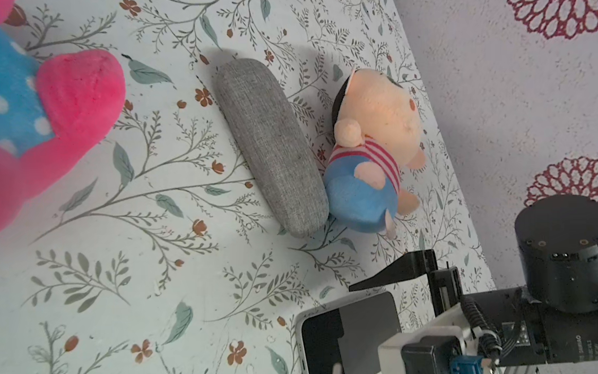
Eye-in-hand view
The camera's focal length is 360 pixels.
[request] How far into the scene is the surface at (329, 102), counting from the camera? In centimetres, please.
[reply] Estimated at 43 cm.
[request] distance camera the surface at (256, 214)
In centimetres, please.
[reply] Approximately 31 cm.
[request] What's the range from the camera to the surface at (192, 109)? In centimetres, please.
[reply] Maybe 30 cm.
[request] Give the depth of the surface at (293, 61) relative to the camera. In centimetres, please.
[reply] Looks like 40 cm.
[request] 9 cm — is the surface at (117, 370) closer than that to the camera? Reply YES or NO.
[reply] NO
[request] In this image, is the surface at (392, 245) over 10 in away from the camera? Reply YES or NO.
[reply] YES
